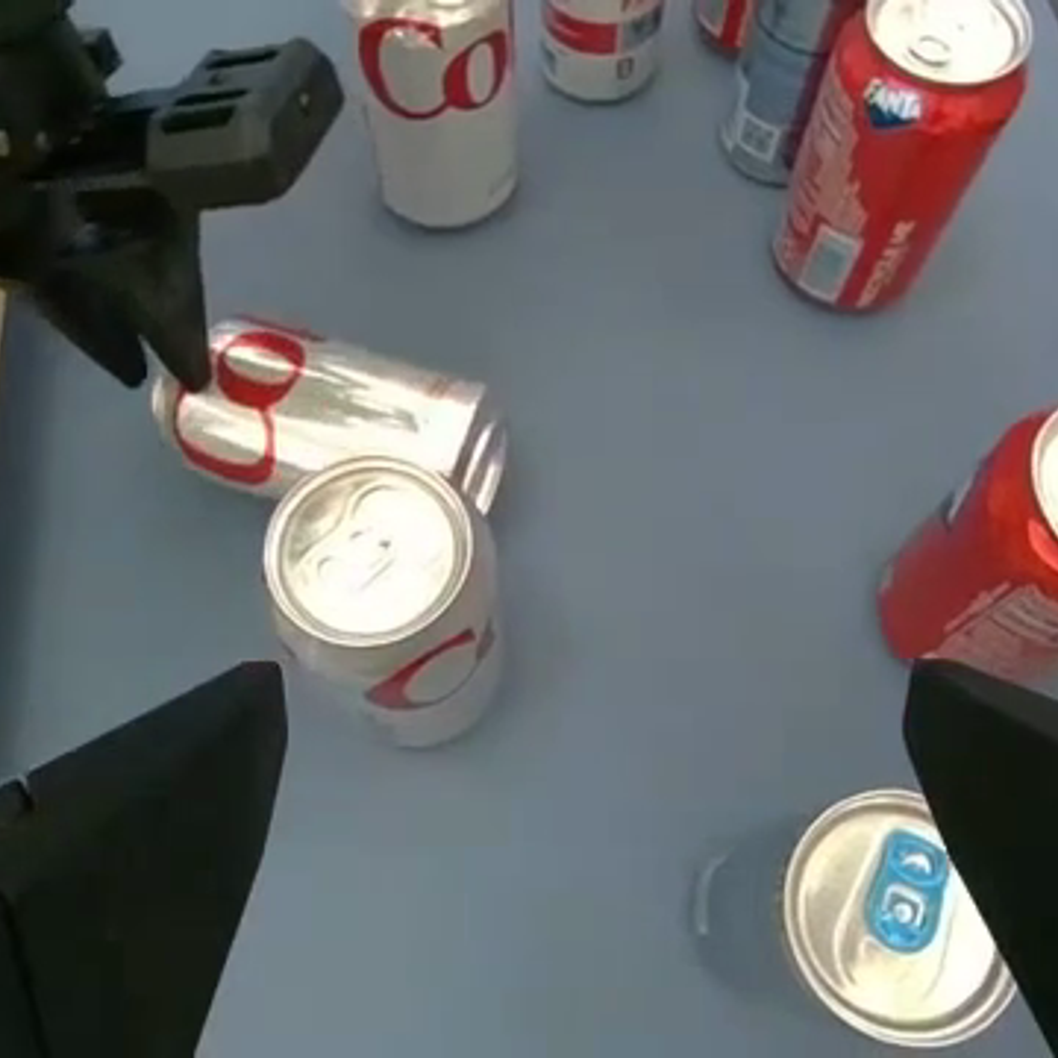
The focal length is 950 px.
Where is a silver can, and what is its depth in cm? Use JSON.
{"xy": [312, 401], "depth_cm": 33.7}
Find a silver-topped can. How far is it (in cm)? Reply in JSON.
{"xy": [836, 915], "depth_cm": 19.1}
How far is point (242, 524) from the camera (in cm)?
37.9
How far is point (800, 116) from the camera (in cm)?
40.7
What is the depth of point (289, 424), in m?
0.339
